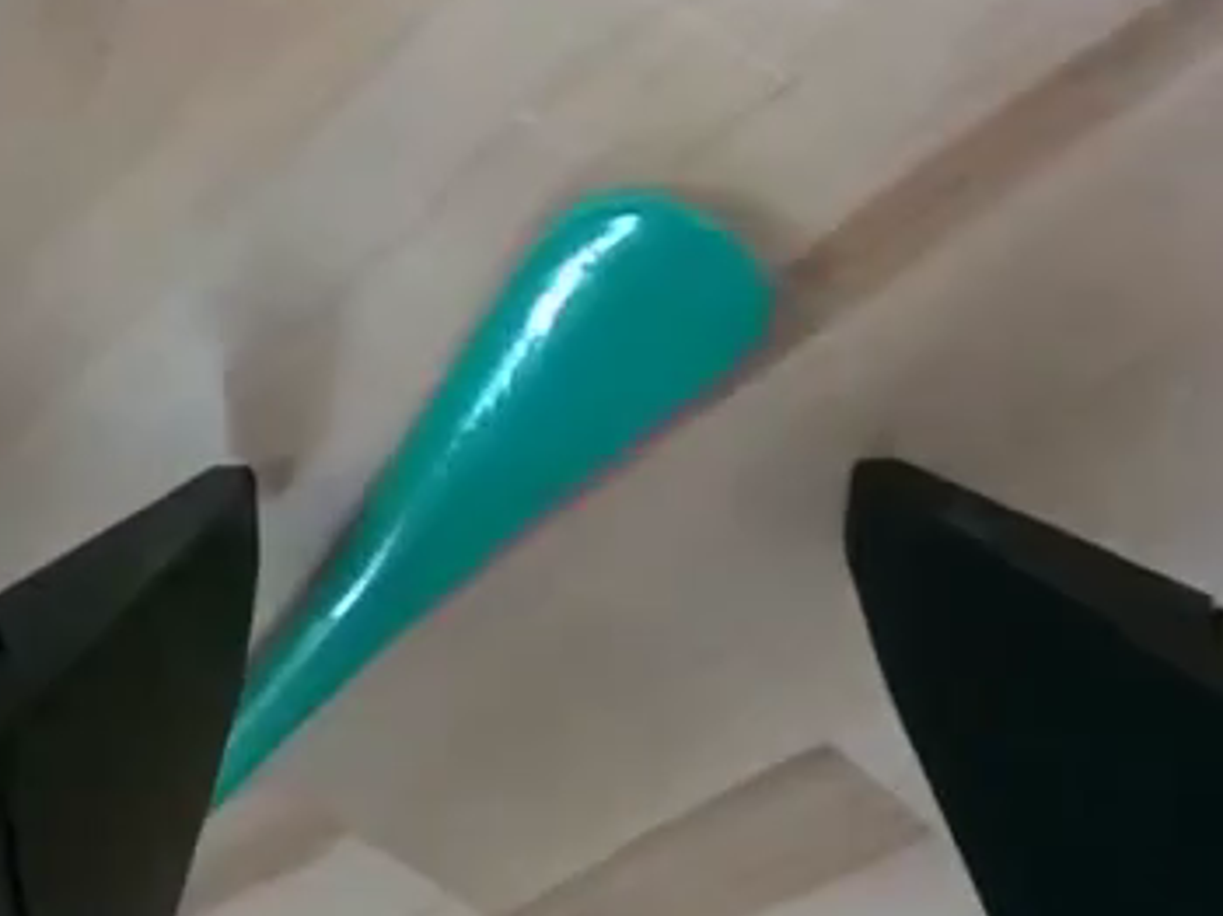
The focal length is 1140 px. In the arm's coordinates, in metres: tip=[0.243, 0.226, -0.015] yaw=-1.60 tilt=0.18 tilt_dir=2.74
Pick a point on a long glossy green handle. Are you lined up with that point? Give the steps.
Long glossy green handle: at (623, 323)
Spot straight below the gripper: (562, 509)
Offset right in the image ≈ 0.004 m
Offset up in the image ≈ 0.023 m
Image right, in the arm's axes = (cos(yaw), sin(yaw)) = (cos(-1.60), sin(-1.60)) = (-0.029, -1.000)
Image up, in the arm's axes = (-sin(yaw), cos(yaw)) = (1.000, -0.029)
Move = offset right × image right + offset up × image up = 0.004 × (-0.029, -1.000) + 0.023 × (1.000, -0.029) = (0.023, -0.005) m
Target = tip + move = (0.243, 0.226) + (0.023, -0.005) = (0.266, 0.221) m
Distance to move = √(0.023² + (-0.005)²) = 0.024 m
Lined up (within 0.02 m)? 0.024 ≥ 0.02, so no
